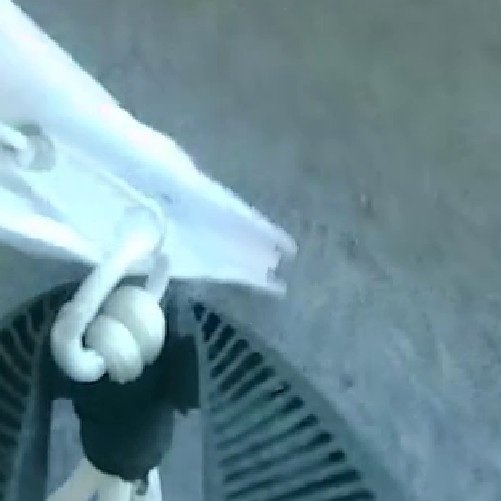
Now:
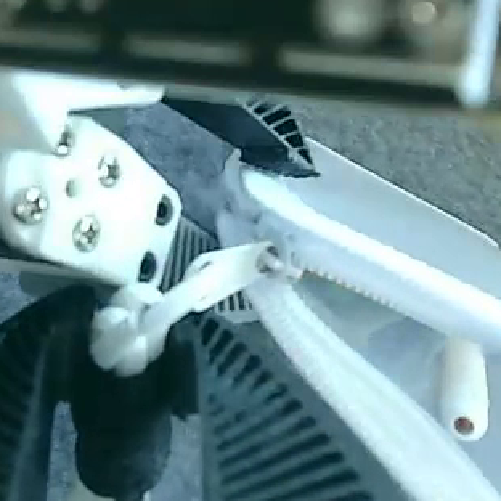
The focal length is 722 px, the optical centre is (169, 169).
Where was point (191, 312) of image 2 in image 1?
moved
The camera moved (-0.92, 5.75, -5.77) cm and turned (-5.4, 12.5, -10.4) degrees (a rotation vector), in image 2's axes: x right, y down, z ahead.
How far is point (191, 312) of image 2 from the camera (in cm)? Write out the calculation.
Match in image 1: it moved, so can't triangulate
Depth by eye ~ 12.0 cm
